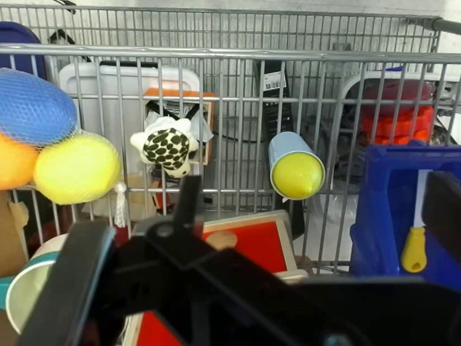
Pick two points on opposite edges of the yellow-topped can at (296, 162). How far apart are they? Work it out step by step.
Actual size ≈ 4.7 cm
Edge pixels: (271, 184), (312, 150)
Size in pixels = √((312 − 271)² + (184 − 150)²) = 53 px
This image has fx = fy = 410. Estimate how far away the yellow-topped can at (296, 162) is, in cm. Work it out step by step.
Depth = focal length × actual size ÷ size in pixels = 410 × 4.7 ÷ 53 = 36.4 cm
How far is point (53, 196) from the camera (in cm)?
38.3
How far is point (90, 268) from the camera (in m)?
0.10
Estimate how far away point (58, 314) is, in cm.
8.1
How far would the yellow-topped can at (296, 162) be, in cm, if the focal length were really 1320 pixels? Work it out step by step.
Depth = focal length × actual size ÷ size in pixels = 1320 × 4.7 ÷ 53 = 117.1 cm
